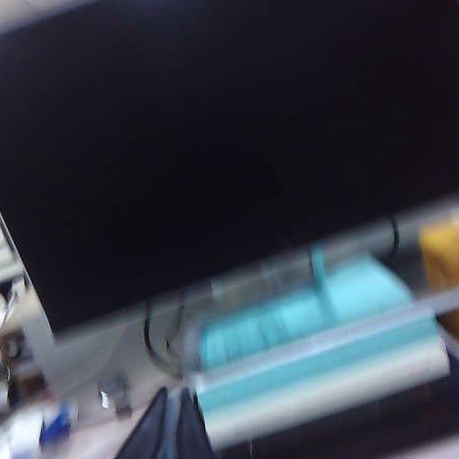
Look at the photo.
how far sideways is the monitor from the tool tip
(Unit: millimeters) Answer in a sentence.
Answer: Taken left-right from the claw, the monitor is located 5 millimetres to the right.
600 millimetres forward along the gripper axis — would that still leave it short of the monitor? Write 1 for yes and 0 for no.
Answer: 0
